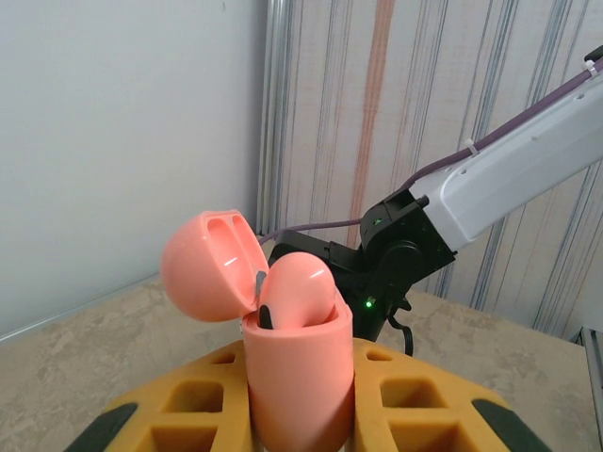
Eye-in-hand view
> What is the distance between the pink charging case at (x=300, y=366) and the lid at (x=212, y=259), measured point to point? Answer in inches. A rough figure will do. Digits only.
1
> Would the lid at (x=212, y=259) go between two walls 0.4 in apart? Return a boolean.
False
